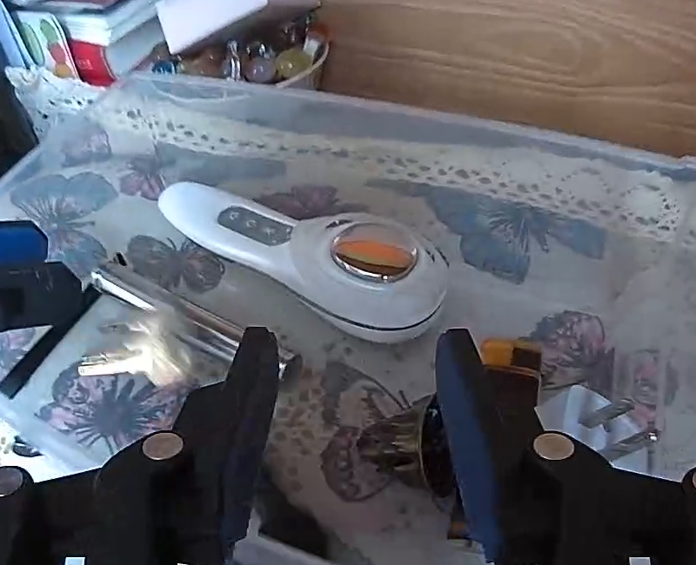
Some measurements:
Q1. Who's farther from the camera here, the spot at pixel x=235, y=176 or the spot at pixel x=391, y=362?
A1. The spot at pixel x=235, y=176

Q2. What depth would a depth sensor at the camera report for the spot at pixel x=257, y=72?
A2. 10.7 inches

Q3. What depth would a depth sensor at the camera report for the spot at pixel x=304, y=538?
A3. 6.3 inches

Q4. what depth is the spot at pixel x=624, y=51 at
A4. 10.2 inches

